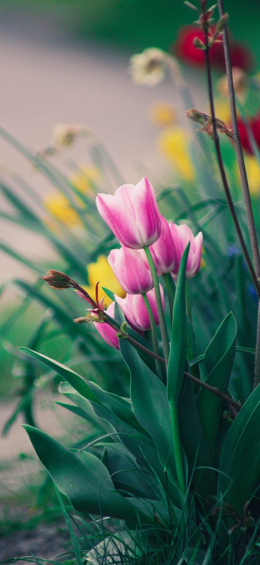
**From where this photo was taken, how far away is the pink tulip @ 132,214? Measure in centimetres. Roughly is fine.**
About 67 centimetres

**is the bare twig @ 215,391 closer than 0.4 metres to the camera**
No

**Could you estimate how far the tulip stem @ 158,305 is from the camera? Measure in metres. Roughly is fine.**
About 0.68 metres

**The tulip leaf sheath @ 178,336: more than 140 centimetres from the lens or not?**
No

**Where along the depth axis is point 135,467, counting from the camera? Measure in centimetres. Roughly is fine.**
About 75 centimetres

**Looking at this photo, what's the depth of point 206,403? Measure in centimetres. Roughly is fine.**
About 71 centimetres

